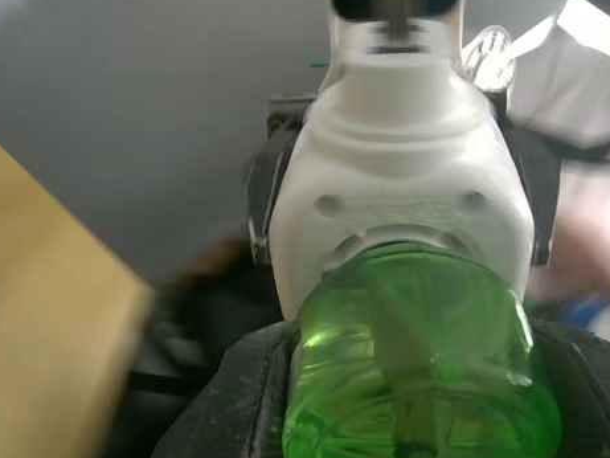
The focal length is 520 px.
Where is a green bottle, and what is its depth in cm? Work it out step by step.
Position in the image: (424, 413)
Edges: (295, 379), (540, 379)
Span in pixels = 540 - 295 = 245 px
True span ~ 3.5 cm
Depth = focal length * true span / span in pixels = 520 * 3.5 / 245 = 7.4 cm
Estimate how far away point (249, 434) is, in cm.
6.5
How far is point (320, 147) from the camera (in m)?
0.101
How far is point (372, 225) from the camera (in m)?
0.101
